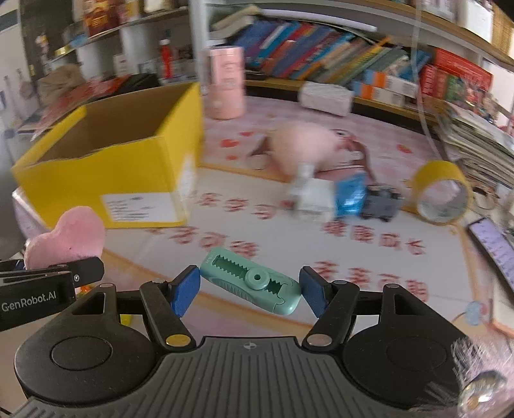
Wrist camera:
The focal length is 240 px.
Suppose the pale pink plush is pushed on its right side, camera view. Does it slide toward the pink canister?
Answer:
yes
If the pale pink plush should be pushed toward the pink canister, do the fingers go on its right or left side in the camera image?
Answer:
right
If pixels are streamed from the bottom row upward, does the mint-green toothed utility cutter arrive after the pale pink plush?
Answer:
no
In a pixel editor, which arrow, left or right, would you hold to drag a marker placed on the yellow tape roll over to the mint-green toothed utility cutter?
Answer:
left
Would the pink canister lead if the mint-green toothed utility cutter and the pink canister got reeled in toward the camera together?
Answer:
no
If the pink canister were tagged 'small' and the mint-green toothed utility cutter tagged 'large', would the tags be wrong?
Answer:
yes
